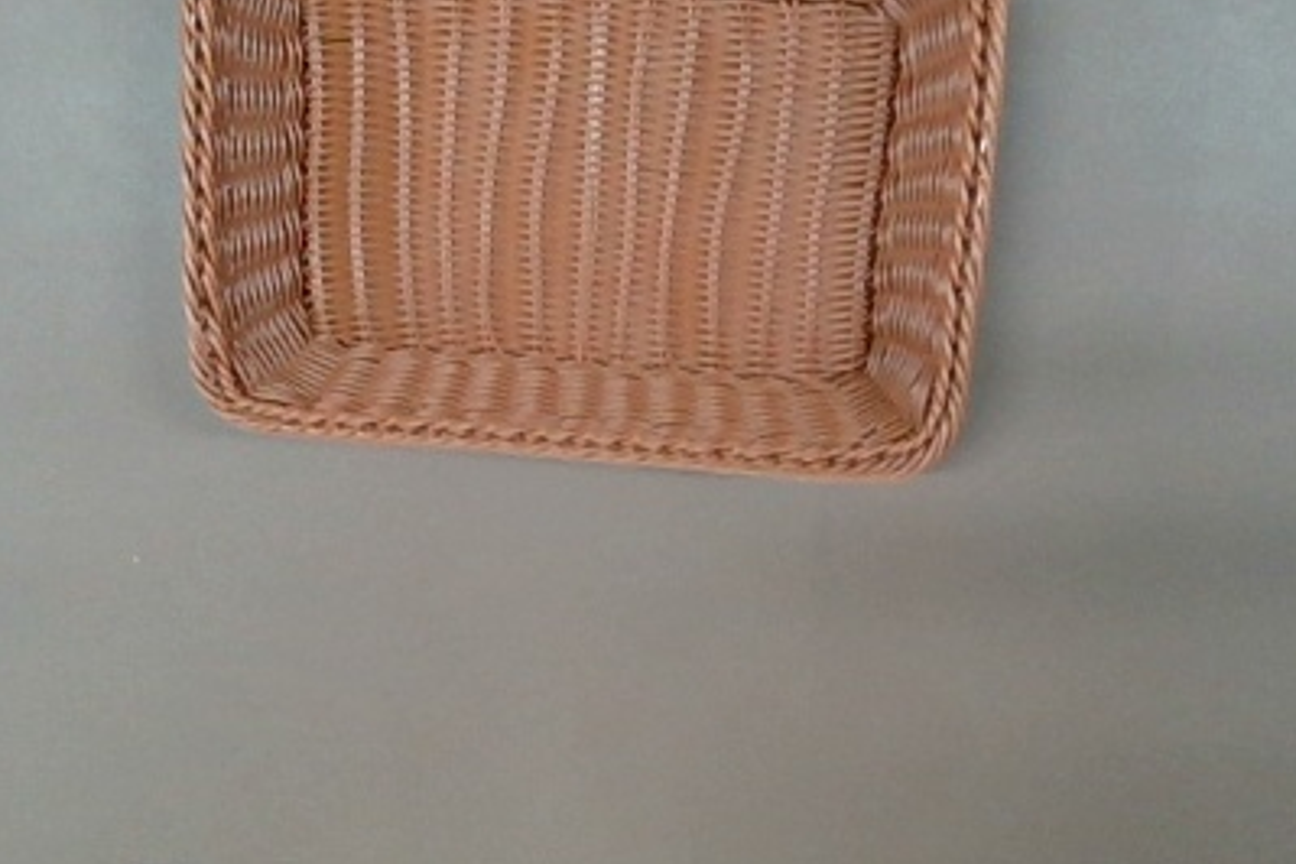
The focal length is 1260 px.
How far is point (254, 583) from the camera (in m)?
0.65
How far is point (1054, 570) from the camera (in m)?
0.63
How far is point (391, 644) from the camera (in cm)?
65.4
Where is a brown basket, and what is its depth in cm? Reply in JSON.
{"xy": [576, 160], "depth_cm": 59.5}
